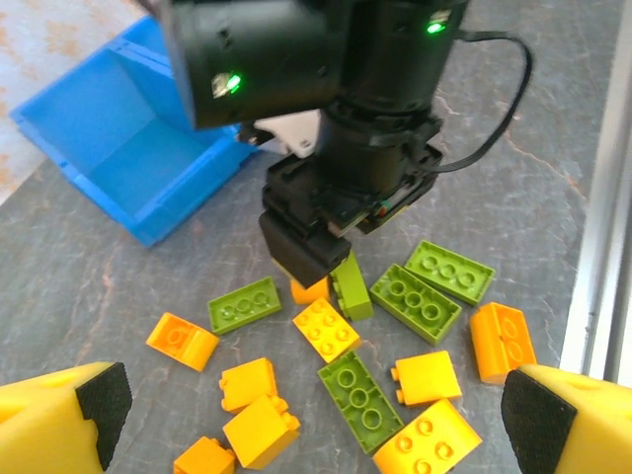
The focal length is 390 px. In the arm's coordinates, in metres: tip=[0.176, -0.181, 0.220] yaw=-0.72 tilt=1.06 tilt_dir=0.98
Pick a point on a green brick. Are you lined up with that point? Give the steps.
Green brick: at (373, 422)
Going straight down, the gripper lands at: (383, 452)
Error right in the picture ≈ -0.006 m
Error up in the picture ≈ 0.021 m
Picture right, in the arm's axes = (cos(yaw), sin(yaw)) = (cos(-0.72), sin(-0.72)) = (0.752, -0.659)
Picture up, in the arm's axes = (-sin(yaw), cos(yaw)) = (0.659, 0.752)
Move = error right * picture right + error up * picture up = -0.006 * (0.752, -0.659) + 0.021 * (0.659, 0.752) = (0.009, 0.020) m
Target = tip + move = (0.176, -0.181) + (0.009, 0.020) = (0.185, -0.161) m
Distance to move = sqrt(0.009^2 + 0.020^2) = 0.022 m
Lined up (within 0.02 m)? 0.022 >= 0.02, so no
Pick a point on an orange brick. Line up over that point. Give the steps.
Orange brick: at (504, 348)
Going straight down, the gripper lands at: (383, 452)
Error right in the picture ≈ 0.085 m
Error up in the picture ≈ 0.060 m
Picture right, in the arm's axes = (cos(yaw), sin(yaw)) = (cos(-0.72), sin(-0.72)) = (0.752, -0.659)
Picture up, in the arm's axes = (-sin(yaw), cos(yaw)) = (0.659, 0.752)
Move = error right * picture right + error up * picture up = 0.085 * (0.752, -0.659) + 0.060 * (0.659, 0.752) = (0.103, -0.011) m
Target = tip + move = (0.176, -0.181) + (0.103, -0.011) = (0.279, -0.192) m
Distance to move = sqrt(0.103^2 + (-0.011)^2) = 0.104 m
Already lined up (within 0.02 m)? 0.104 >= 0.02, so no
